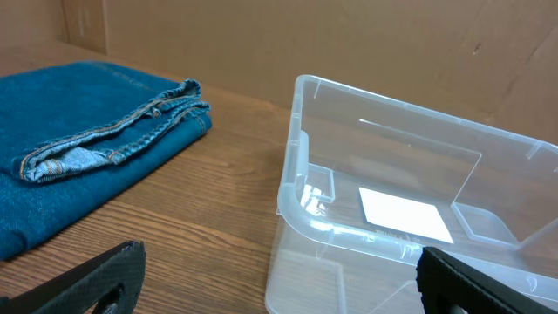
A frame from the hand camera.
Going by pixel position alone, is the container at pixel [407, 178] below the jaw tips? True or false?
False.
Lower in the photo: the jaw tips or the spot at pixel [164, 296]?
The spot at pixel [164, 296] is lower in the photo.
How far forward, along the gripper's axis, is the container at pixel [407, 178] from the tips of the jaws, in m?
Still 0.307 metres.
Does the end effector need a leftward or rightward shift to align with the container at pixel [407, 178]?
Going by the photo, right.
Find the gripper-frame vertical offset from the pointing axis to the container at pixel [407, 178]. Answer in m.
In the end effector's frame, the vertical correction needed to align with the container at pixel [407, 178] is 0.148 metres down.
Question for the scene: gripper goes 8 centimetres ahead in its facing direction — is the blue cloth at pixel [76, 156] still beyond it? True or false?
True.
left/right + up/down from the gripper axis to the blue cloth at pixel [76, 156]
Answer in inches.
You'd move 7.6 inches to the left and 1.7 inches down.
